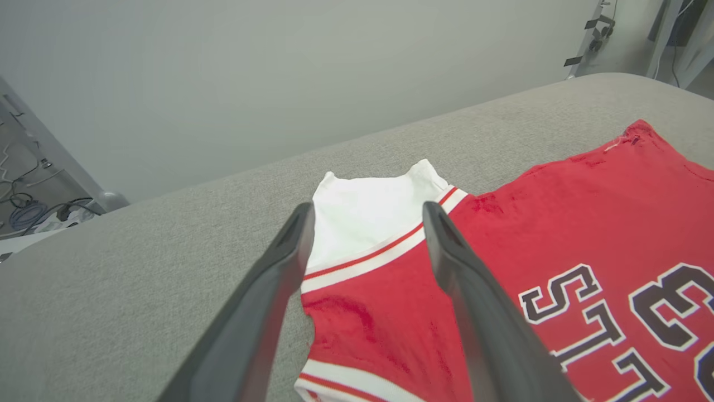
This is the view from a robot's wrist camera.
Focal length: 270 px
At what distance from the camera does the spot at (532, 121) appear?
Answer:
~14.5in.
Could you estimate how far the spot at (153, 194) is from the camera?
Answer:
~22.4in.
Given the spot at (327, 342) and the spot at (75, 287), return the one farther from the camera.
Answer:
The spot at (75, 287).
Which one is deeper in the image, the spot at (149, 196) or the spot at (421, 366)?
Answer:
The spot at (149, 196).
